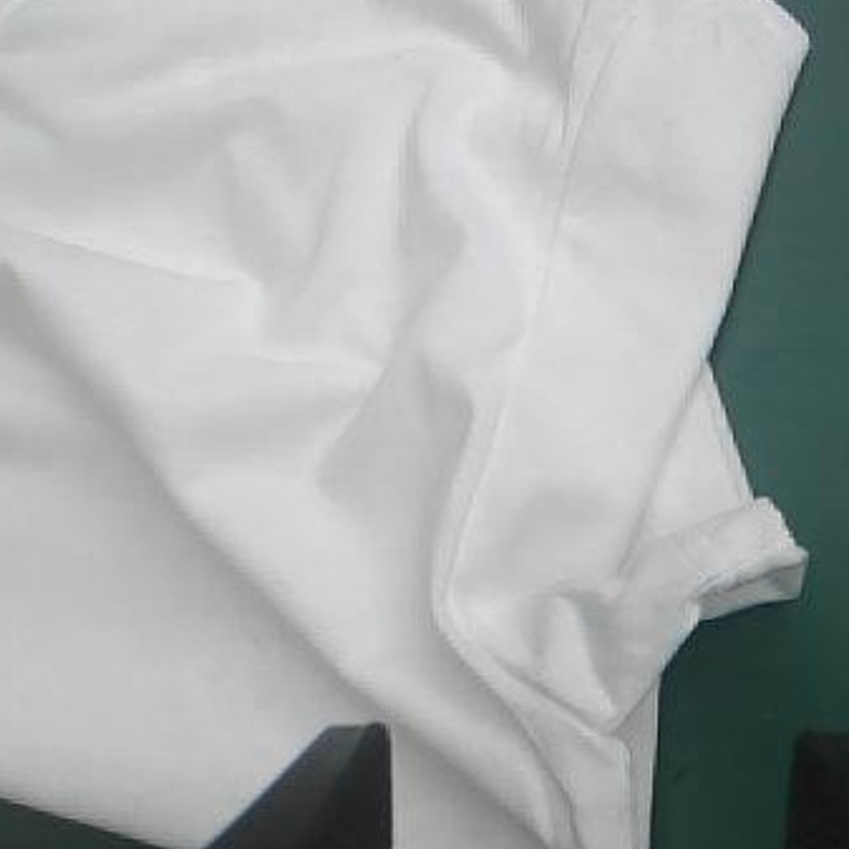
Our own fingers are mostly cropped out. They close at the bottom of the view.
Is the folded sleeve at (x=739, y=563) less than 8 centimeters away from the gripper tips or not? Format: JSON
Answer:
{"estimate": false}
